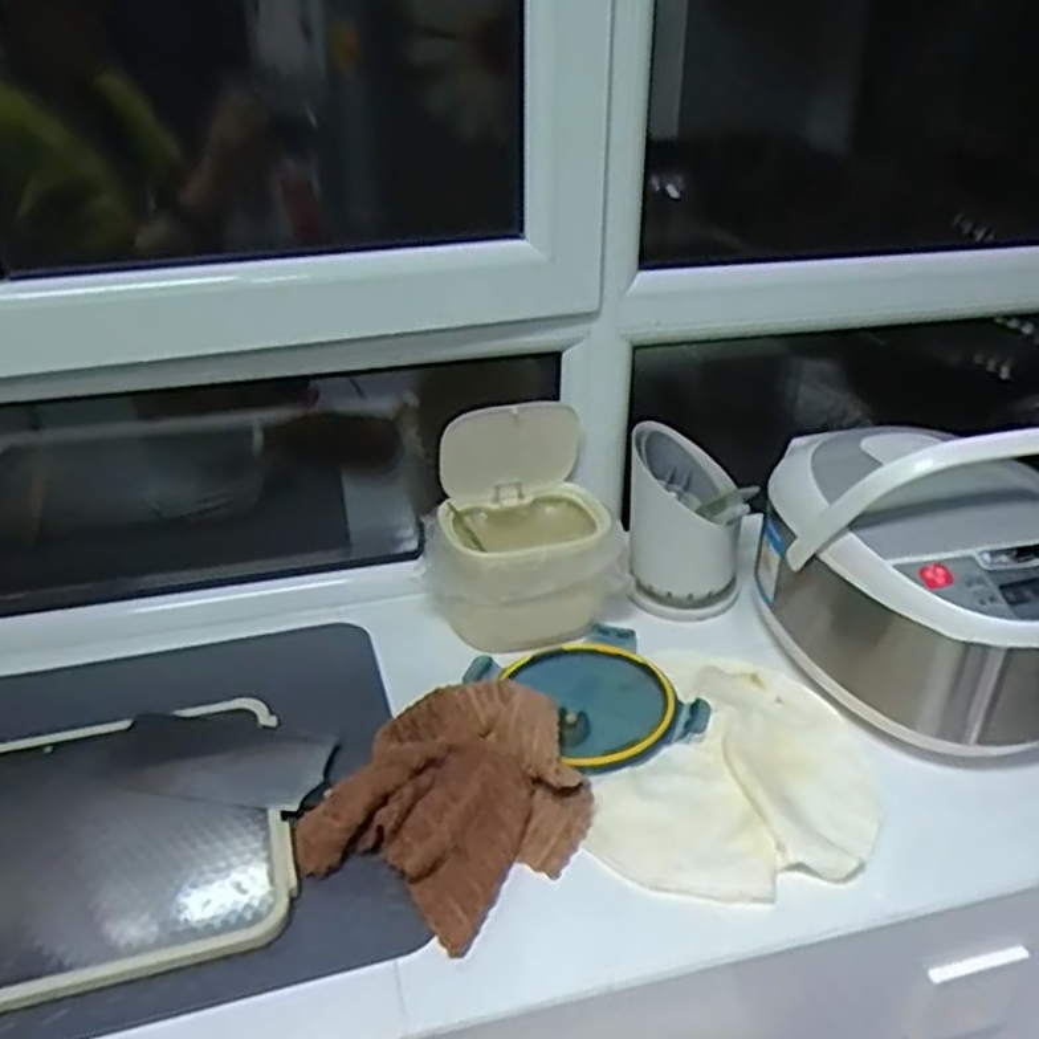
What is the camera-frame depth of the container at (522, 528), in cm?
90.2
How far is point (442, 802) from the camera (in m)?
0.688
